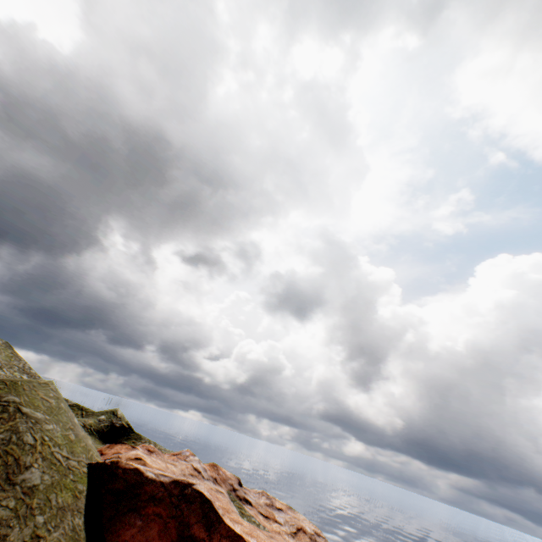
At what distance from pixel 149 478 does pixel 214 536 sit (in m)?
7.24

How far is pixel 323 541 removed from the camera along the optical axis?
39.6 metres

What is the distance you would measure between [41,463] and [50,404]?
668 centimetres

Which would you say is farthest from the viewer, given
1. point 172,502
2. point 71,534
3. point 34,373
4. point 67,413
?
point 34,373

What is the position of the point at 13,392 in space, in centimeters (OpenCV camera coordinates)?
(-2208, 1044, 2328)

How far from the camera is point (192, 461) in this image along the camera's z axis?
3450 centimetres

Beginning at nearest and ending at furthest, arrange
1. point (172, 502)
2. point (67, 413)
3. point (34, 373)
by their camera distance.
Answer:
point (172, 502) < point (67, 413) < point (34, 373)

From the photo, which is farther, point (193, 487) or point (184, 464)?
point (184, 464)

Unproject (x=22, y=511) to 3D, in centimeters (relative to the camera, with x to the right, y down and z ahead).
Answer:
(-1571, 1517, 1712)

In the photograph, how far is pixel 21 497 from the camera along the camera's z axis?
17641 mm

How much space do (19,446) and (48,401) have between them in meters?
6.24

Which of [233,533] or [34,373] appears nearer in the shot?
[233,533]

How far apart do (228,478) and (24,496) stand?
1105 inches

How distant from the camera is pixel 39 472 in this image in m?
19.4

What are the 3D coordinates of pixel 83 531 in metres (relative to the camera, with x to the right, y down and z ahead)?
(-13.48, 18.71, 19.47)

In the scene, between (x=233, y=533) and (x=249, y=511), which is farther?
(x=249, y=511)

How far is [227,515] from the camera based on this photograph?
26.1 m

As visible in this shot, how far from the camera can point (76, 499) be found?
20641mm

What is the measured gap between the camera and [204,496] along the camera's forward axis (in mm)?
23812

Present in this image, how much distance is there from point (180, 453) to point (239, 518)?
44.1 ft

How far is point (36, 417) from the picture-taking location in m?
22.7

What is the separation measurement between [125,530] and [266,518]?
2439cm

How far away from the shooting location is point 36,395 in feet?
81.8
